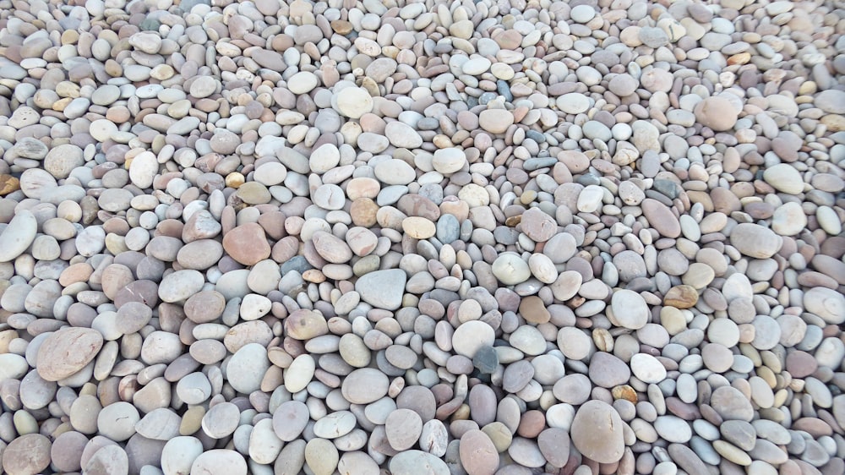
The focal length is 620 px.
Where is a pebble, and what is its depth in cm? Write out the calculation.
Location: (67, 352)
Opposite edges: (38, 369), (99, 333)
Apparent size = sqrt((99 - 38)^2 + (369 - 333)^2) = 71 px
Actual size ≈ 7.1 cm
Distance = focal length * actual size / apparent size = 620 * 7.1 / 71 = 62.0 cm
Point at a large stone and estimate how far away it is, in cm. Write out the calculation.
Location: (598, 432)
Opposite edges: (586, 402), (611, 462)
Apparent size = sqrt((611 - 586)^2 + (462 - 402)^2) = 65 px
Actual size ≈ 6.2 cm
Distance = focal length * actual size / apparent size = 620 * 6.2 / 65 = 59.1 cm
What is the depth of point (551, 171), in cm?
79.1
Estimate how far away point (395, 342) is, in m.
0.653
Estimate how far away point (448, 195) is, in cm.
76.5
